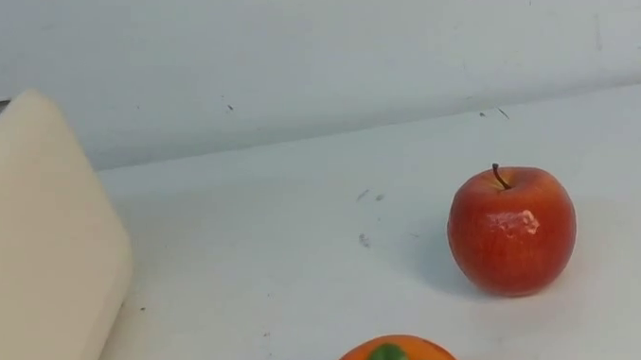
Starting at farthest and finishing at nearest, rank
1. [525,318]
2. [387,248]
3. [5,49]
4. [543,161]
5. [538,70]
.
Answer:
[5,49], [538,70], [543,161], [387,248], [525,318]

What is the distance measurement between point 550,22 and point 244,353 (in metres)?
0.39

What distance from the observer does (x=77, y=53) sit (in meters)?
0.82

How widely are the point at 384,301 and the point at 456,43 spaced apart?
0.29 m

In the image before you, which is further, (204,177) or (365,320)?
(204,177)

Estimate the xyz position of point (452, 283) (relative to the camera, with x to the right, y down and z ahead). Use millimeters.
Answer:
(87, 69, 561)

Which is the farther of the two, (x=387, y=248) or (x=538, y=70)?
(x=538, y=70)

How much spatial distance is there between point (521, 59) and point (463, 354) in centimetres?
34.7

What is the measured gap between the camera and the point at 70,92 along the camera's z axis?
33.22 inches

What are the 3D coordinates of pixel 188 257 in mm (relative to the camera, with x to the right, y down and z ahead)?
(-103, 61, 685)

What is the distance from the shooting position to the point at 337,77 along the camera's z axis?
0.80m

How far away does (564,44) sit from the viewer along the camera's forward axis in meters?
0.74

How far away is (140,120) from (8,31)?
134 mm

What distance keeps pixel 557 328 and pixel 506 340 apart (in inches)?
1.23

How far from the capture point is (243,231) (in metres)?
0.70

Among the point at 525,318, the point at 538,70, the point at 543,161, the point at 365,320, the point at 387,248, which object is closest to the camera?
the point at 525,318

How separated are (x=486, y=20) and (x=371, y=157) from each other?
153 mm

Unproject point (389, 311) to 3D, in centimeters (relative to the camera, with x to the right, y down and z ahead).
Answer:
(4.5, 8.5, 55.2)

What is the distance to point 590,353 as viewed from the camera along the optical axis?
466mm

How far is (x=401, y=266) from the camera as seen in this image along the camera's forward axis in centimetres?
59.4

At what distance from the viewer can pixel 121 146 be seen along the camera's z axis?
869 millimetres

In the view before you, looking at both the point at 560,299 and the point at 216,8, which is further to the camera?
the point at 216,8

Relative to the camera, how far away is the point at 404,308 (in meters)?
0.55
